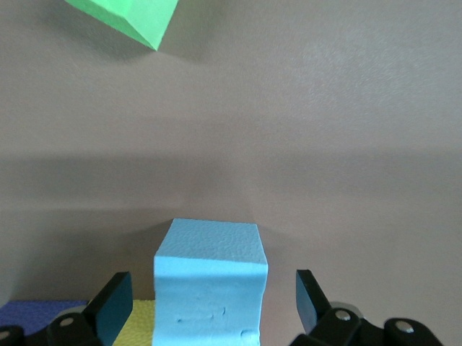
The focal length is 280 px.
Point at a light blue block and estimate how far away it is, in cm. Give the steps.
Pixel: (211, 264)
Opposite edges: (154, 282), (265, 283)
Size in pixels = √((265 - 154)² + (283 - 282)²) = 111 px
Actual size ≈ 5.5 cm
Distance = focal length · actual size / size in pixels = 280 · 5.5 / 111 = 13.9 cm
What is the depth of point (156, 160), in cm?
18.9
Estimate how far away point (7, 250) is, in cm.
19.9
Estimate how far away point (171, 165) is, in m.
0.190
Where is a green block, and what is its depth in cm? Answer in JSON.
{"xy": [143, 19], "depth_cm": 13.4}
